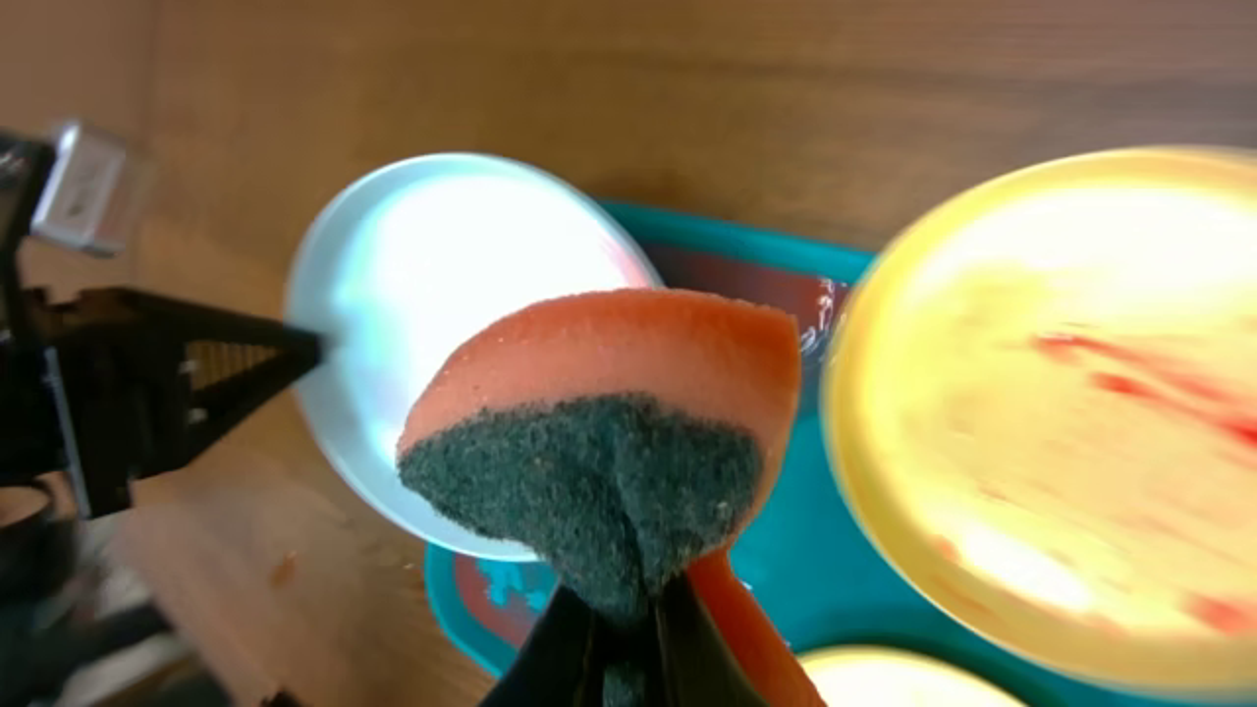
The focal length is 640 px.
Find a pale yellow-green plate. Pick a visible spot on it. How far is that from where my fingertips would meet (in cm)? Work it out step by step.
Where the fingertips would meet: at (621, 584), depth ≈ 9.5 cm
Pale yellow-green plate: at (1041, 380), depth ≈ 24.3 cm
Forward = object depth − fingertip depth = 24.3 − 9.5 = 14.8 cm
Right of the fingertips ≈ 16.1 cm
Down from the fingertips ≈ -2.4 cm
Distance = √(forward² + right² + down²) = √(14.8² + 16.1² + (-2.4)²) = 22.0 cm
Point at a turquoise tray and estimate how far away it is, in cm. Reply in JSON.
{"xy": [831, 592], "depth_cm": 30.1}
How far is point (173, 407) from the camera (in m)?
0.238
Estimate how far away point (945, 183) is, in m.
0.274
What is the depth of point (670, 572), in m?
0.076
